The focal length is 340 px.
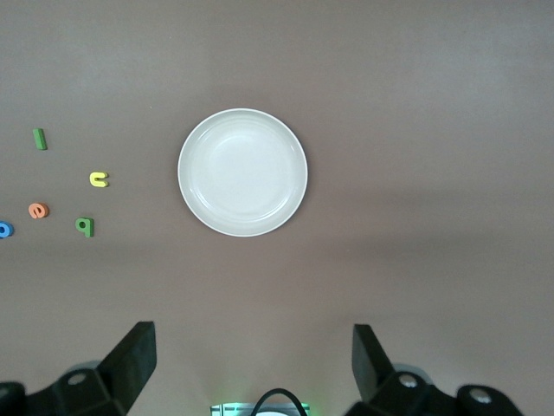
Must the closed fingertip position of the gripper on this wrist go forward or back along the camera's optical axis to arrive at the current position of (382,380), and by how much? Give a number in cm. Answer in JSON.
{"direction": "back", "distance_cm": 5.2}

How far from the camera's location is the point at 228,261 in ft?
1.890

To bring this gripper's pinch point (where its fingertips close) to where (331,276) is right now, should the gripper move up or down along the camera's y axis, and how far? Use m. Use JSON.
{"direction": "down", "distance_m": 0.057}

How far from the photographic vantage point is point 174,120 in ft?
1.688

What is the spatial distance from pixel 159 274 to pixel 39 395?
0.495 m

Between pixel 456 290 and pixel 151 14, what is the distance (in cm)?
66.8

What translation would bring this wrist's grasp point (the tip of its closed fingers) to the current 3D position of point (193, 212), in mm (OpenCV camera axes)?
(-125, -54, 367)

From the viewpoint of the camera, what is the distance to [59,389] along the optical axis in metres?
0.101

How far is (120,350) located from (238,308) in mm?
492

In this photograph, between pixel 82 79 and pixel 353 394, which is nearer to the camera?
pixel 82 79

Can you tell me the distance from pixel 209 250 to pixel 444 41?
49.0cm

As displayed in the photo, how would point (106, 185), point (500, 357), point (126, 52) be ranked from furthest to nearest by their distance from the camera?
1. point (500, 357)
2. point (106, 185)
3. point (126, 52)

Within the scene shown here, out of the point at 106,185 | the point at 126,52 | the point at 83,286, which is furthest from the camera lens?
the point at 83,286

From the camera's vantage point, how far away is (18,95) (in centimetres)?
50.0

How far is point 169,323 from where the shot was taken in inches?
23.86

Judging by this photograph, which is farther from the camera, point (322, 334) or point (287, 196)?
point (322, 334)

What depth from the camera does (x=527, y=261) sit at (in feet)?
1.920

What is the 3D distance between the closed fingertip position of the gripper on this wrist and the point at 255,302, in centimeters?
44.7

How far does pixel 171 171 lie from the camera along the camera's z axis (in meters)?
0.535

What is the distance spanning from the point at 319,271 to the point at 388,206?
160mm

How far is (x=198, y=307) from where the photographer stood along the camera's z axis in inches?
23.54

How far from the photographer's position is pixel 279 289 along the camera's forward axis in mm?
591

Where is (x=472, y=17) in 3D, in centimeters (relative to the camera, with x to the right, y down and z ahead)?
(28.2, -28.0, 48.5)

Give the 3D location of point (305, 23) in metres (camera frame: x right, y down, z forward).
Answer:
(0.039, -0.269, 0.483)

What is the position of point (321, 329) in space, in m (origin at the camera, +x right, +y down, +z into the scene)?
(0.078, 0.220, 0.613)

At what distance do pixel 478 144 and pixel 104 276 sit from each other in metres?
0.662

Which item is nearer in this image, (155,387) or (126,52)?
(126,52)
